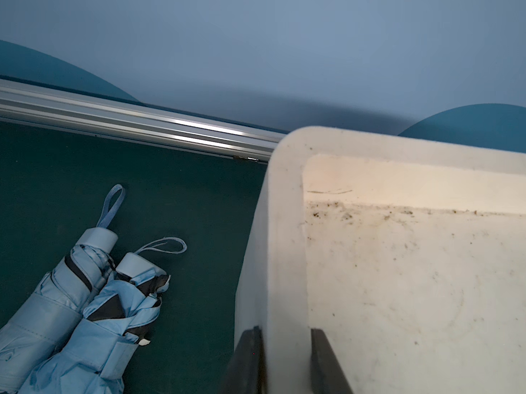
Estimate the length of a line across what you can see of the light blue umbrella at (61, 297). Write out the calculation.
Physical span ≈ 5.3 cm
Edges: (41, 281), (81, 313)
Apparent span = √((81 − 41)² + (313 − 281)²) = 51 px
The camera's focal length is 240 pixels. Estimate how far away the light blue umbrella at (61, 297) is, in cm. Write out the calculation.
Distance = focal length × physical span / apparent span = 240 × 5.3 / 51 = 24.9 cm
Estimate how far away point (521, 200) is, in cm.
14.8
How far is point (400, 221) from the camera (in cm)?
14.5
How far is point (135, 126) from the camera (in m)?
0.335
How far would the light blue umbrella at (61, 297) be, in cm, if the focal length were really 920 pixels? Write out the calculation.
Distance = focal length × physical span / apparent span = 920 × 5.3 / 51 = 95.6 cm
